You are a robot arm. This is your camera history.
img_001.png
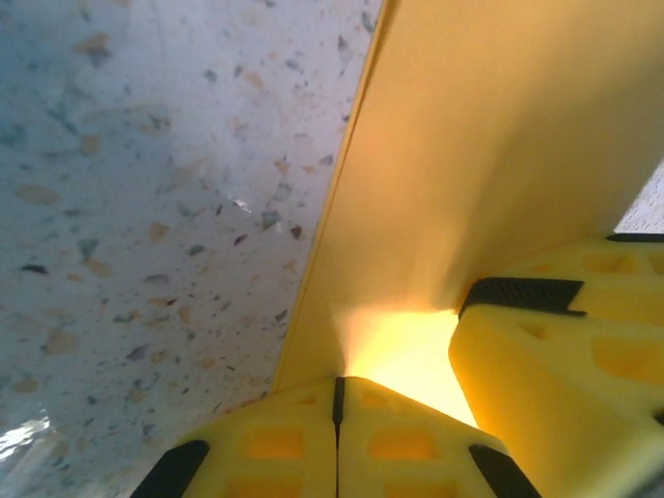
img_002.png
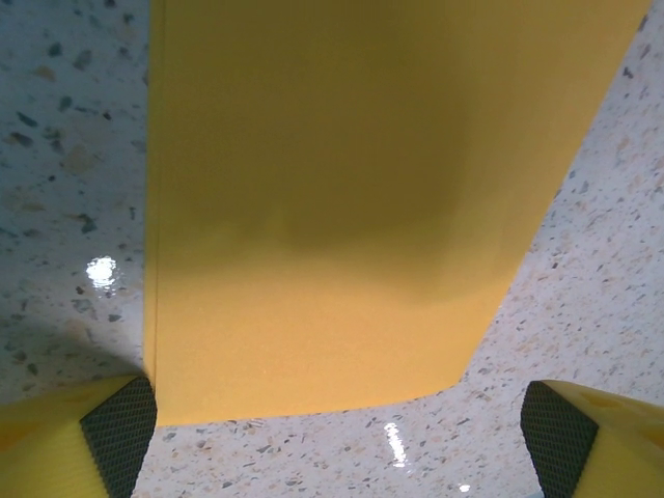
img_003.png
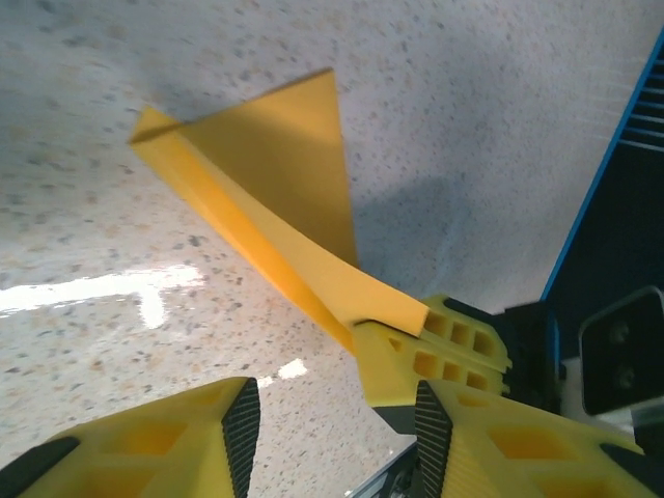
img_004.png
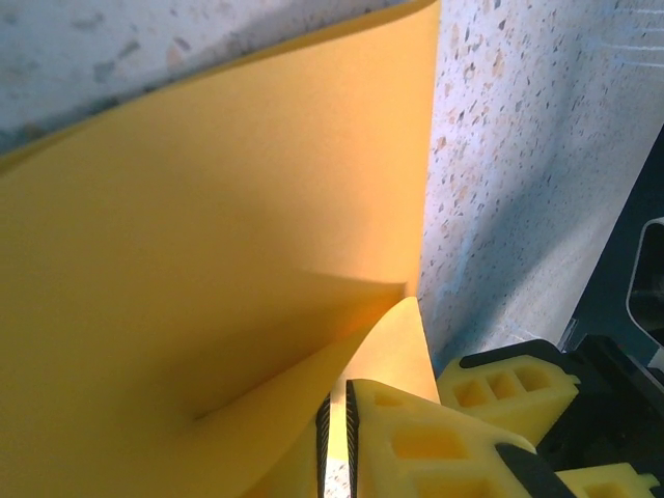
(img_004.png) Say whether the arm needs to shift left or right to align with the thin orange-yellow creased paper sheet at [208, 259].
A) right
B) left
B) left
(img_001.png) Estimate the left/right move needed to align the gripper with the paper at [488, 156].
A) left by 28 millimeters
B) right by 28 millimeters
B) right by 28 millimeters
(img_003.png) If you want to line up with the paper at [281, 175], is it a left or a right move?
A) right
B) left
B) left
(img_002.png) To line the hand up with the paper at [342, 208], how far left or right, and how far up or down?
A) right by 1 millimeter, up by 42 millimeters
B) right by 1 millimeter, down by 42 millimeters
A) right by 1 millimeter, up by 42 millimeters
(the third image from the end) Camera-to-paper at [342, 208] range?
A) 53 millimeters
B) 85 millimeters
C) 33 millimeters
B) 85 millimeters
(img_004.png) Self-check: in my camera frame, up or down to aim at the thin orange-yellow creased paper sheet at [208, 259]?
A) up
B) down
A) up
